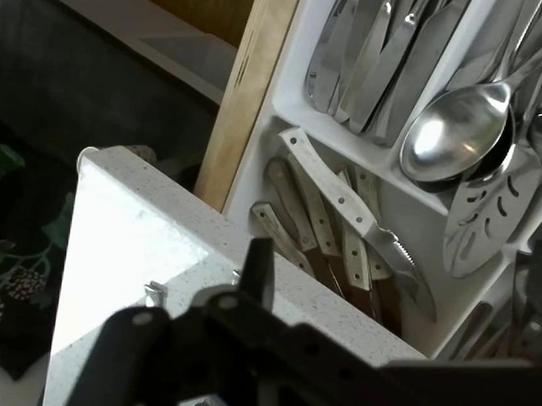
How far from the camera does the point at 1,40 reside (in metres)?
1.01

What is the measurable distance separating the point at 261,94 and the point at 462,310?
9.92 inches

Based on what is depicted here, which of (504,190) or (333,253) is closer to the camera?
(504,190)

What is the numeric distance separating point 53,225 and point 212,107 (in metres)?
0.40

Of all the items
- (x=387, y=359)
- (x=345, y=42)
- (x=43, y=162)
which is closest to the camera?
(x=387, y=359)

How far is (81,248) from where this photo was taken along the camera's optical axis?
0.43m

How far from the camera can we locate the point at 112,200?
0.39m

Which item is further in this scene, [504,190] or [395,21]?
[395,21]

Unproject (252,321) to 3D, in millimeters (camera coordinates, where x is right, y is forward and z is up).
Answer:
(-4, 108, -27)

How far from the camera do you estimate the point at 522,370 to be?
91mm

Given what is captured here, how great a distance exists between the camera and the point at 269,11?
0.36m

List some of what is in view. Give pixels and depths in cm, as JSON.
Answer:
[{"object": "serrated knife", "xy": [346, 202], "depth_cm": 41.0}]

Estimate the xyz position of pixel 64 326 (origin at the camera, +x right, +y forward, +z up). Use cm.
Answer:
(-20.4, 49.1, -12.4)

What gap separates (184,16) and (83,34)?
1.848ft

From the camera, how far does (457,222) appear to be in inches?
14.08

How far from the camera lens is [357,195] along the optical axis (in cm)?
43.1

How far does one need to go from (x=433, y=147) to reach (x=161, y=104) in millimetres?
600

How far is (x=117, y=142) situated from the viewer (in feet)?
3.03
